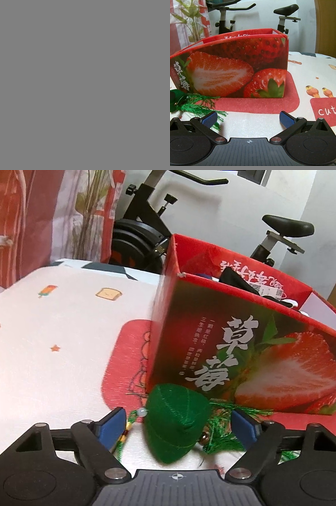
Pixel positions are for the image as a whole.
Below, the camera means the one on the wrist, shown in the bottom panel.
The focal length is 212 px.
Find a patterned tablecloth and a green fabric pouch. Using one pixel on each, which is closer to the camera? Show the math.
Patterned tablecloth: at (40, 354), depth: about 20.8 cm
Green fabric pouch: at (173, 413), depth: about 14.3 cm
Depths: 14.3 < 20.8
Closer: green fabric pouch
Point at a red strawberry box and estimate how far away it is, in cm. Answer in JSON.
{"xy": [267, 357], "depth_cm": 18.2}
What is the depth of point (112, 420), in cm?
11.1
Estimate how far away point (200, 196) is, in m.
0.875
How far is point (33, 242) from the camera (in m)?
0.307
